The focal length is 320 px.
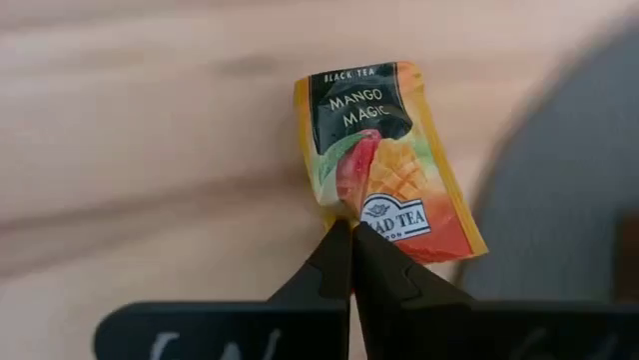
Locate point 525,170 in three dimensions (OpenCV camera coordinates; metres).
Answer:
(0.076, -0.005, 0.120)

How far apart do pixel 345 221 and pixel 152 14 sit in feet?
0.28

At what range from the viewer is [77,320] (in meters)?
0.09

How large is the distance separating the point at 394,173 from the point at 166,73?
7.6 cm

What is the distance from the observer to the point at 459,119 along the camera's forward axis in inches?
4.56

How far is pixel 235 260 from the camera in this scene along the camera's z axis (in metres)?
0.10

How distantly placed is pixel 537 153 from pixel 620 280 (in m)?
0.06

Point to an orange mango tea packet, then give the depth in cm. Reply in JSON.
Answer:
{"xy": [384, 159], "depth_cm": 10.2}

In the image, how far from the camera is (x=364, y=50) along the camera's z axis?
0.11 m

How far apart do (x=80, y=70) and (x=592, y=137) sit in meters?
0.18

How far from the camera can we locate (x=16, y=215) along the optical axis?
0.09m

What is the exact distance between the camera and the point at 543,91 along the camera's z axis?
12.5 cm

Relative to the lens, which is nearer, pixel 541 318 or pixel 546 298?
pixel 541 318

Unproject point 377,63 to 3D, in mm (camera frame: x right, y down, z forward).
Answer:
(19, -41, 110)

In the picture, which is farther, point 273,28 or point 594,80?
point 594,80

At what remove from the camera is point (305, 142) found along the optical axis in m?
0.10

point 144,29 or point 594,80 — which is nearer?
point 144,29

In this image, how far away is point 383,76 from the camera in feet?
0.34
